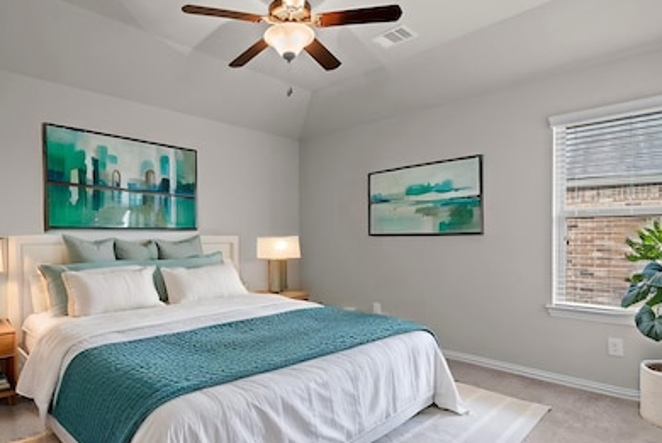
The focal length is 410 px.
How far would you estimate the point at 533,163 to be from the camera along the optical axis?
395 cm

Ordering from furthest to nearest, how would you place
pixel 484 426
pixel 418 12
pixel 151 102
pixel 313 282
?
1. pixel 313 282
2. pixel 151 102
3. pixel 418 12
4. pixel 484 426

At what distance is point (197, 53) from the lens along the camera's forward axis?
145 inches

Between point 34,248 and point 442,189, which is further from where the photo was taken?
point 442,189

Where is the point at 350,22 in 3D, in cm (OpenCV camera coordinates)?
(7, -110, 244)

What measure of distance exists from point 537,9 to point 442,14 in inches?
25.3

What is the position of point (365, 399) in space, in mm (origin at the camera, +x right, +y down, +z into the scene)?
(165, 974, 2260)

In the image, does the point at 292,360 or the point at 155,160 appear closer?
the point at 292,360

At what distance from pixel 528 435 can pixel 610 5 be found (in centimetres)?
286

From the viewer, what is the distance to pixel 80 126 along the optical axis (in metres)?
3.46

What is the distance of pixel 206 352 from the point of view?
206cm

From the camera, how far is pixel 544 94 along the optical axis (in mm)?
3918

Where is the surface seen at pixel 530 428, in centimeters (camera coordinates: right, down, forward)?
(123, 133, 282)

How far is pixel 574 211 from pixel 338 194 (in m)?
2.40

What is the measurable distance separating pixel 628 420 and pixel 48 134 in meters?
4.81

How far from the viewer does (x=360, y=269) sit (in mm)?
5018

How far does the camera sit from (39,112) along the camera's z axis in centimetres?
321

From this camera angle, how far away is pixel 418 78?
13.9 ft

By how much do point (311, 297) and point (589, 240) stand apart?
2.97 meters

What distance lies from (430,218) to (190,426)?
3.49 meters

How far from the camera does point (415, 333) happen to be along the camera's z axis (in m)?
2.83

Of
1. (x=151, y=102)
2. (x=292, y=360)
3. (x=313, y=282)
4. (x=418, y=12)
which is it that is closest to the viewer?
(x=292, y=360)

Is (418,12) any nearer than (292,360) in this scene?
No
